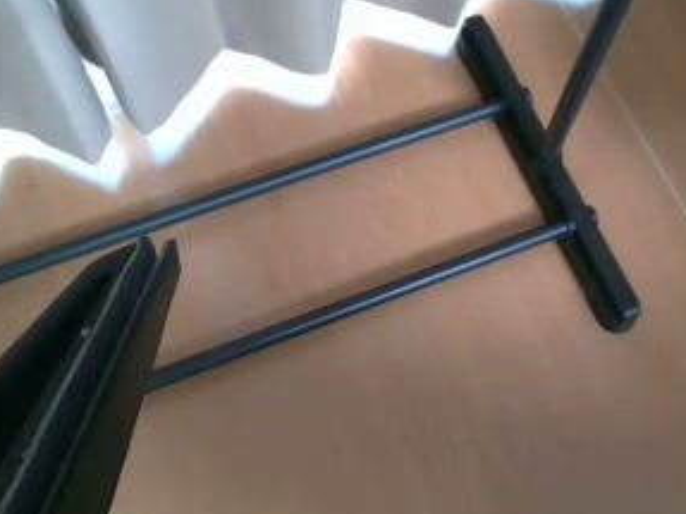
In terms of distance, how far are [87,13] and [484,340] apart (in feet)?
1.576

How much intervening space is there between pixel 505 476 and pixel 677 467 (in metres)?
0.173

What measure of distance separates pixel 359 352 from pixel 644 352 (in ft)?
0.976

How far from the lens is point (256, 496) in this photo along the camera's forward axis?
747 mm

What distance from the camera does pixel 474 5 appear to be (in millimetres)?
974

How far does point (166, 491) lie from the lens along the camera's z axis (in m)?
0.751

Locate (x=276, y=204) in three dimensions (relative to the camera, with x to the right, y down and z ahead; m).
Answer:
(-0.073, -0.058, 0.876)

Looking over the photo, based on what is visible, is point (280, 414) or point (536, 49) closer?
point (280, 414)

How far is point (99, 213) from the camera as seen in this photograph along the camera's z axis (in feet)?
2.872

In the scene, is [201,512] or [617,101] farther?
[617,101]

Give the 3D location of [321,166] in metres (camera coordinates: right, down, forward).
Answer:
(-0.023, -0.100, 0.873)

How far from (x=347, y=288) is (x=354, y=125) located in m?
0.206

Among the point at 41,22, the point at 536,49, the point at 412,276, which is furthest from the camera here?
the point at 536,49

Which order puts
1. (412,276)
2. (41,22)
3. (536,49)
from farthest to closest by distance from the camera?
1. (536,49)
2. (412,276)
3. (41,22)

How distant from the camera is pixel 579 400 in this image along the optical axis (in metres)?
0.778

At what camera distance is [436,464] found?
0.754 metres

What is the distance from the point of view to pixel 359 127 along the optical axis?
3.014 feet

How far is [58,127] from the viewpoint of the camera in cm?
82.3

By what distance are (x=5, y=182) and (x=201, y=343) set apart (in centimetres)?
29.4

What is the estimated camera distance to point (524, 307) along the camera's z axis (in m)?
0.820

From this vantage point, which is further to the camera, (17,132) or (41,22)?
(17,132)

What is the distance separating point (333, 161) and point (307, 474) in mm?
339

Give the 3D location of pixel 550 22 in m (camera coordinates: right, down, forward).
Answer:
(0.261, -0.294, 0.979)
